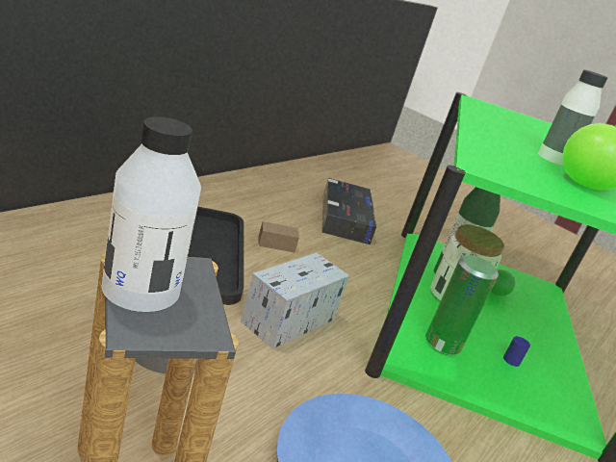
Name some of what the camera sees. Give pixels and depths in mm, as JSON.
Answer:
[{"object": "box", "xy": [278, 237], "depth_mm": 945}, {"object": "bottle", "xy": [152, 219], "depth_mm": 369}]

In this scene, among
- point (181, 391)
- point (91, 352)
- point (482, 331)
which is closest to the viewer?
point (91, 352)

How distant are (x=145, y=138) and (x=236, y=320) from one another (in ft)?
1.443

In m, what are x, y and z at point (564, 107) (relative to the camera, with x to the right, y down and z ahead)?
(0.321, -0.155, 0.737)

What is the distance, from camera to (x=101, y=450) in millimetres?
405

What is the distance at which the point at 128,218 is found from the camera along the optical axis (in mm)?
371

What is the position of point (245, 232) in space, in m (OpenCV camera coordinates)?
(-0.103, 0.002, 0.979)

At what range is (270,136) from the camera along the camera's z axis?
123.8cm

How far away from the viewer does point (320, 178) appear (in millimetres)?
1280

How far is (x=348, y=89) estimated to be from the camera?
1.376m

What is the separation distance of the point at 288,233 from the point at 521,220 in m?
0.686

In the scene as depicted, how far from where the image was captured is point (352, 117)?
1.452 meters

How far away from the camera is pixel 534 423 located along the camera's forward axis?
72.7 centimetres

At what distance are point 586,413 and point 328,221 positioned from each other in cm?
49.6

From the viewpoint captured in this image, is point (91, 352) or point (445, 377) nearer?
point (91, 352)

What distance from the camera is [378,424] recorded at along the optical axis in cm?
65.6

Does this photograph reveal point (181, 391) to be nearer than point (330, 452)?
Yes

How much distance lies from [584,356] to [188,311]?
73.5cm
